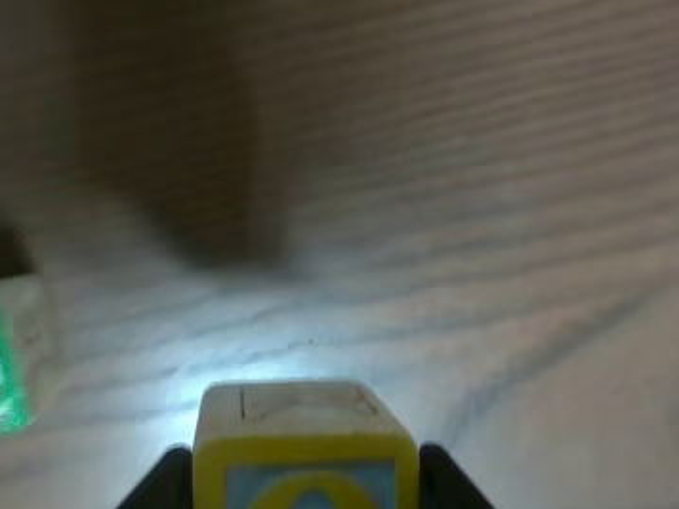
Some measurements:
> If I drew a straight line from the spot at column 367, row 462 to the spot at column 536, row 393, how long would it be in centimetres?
My estimate is 11.7 cm.
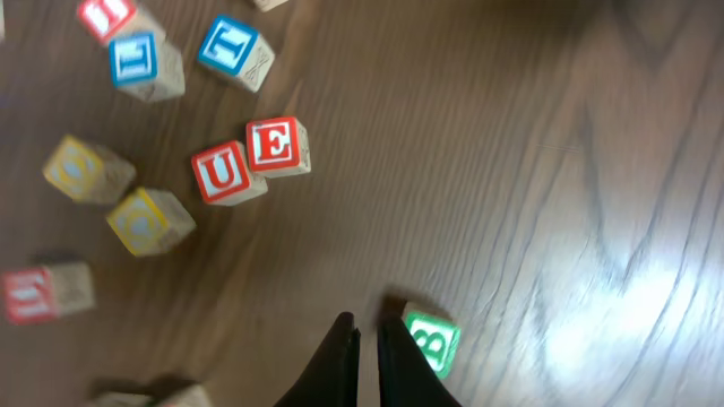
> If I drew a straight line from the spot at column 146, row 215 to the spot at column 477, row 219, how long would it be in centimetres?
My estimate is 20.1 cm.
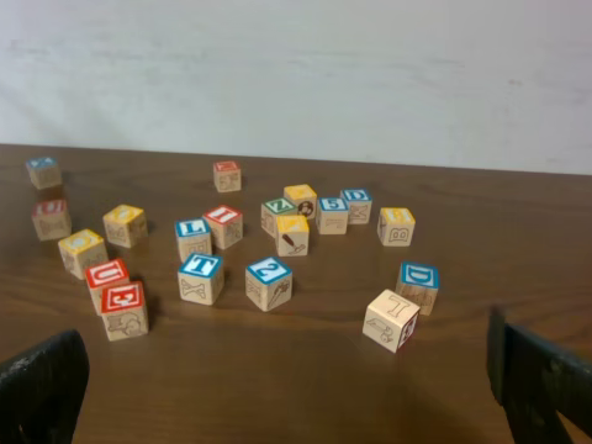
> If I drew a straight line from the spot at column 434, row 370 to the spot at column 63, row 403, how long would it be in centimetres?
My estimate is 27.1 cm.
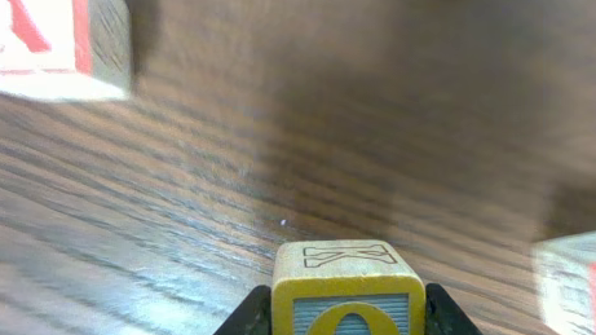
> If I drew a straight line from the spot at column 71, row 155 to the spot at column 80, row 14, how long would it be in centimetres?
My estimate is 4.9 cm.
